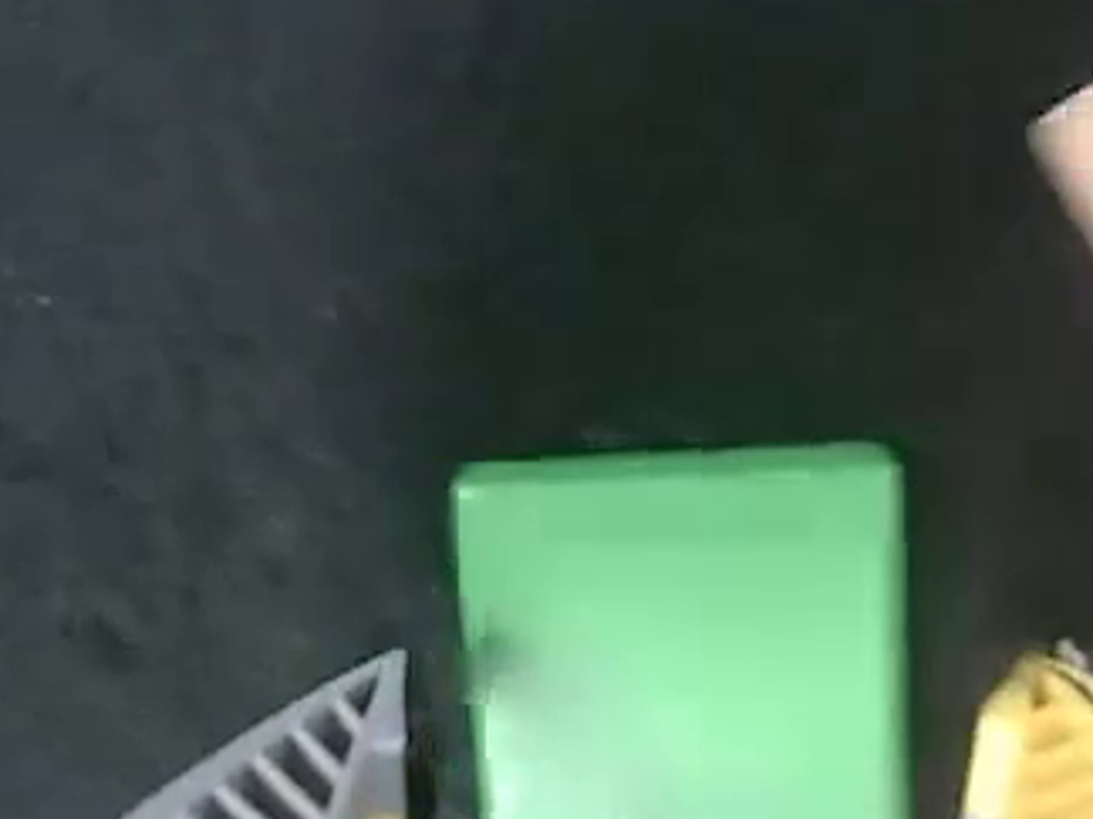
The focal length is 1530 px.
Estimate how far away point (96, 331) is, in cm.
13.3
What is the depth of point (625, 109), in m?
0.123
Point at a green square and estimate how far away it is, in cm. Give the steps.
Pixel: (686, 621)
Opposite edges: (470, 668), (902, 657)
Apparent size = √((902 − 470)² + (668 − 657)²) = 432 px
Actual size ≈ 3.4 cm
Depth = focal length × actual size / apparent size = 1530 × 3.4 / 432 = 12.0 cm
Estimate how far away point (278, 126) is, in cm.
12.6
